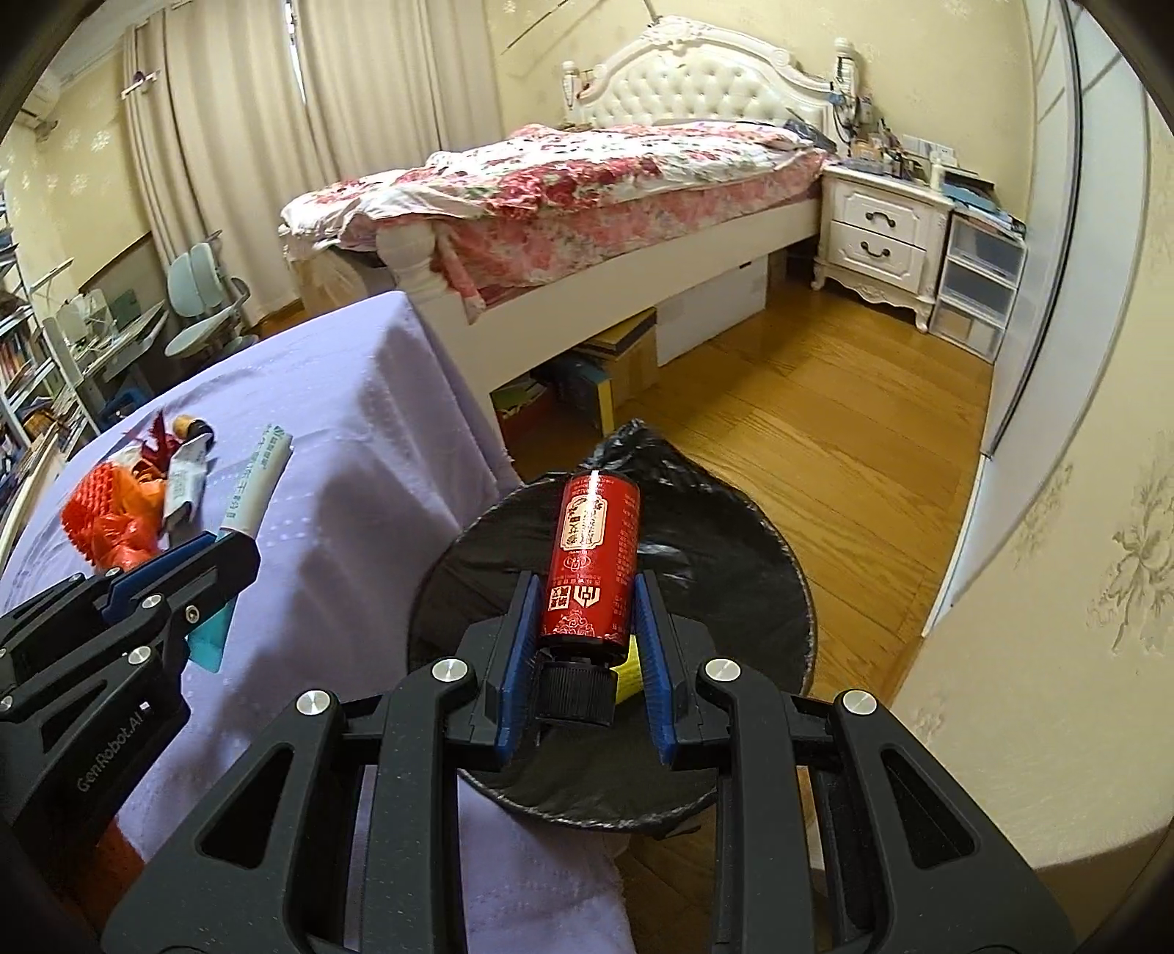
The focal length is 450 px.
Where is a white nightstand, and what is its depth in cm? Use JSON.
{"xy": [882, 240], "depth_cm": 126.7}
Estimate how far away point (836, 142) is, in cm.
136.6
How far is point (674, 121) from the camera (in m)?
1.728
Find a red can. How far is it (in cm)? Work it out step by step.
Location: (593, 561)
Edge pixels: (551, 562), (635, 571)
Span in pixels = √((635 − 551)² + (571 − 562)²) = 84 px
Actual span ≈ 2.2 cm
Distance = focal length × actual span ÷ span in pixels = 450 × 2.2 ÷ 84 = 11.8 cm
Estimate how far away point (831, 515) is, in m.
0.861
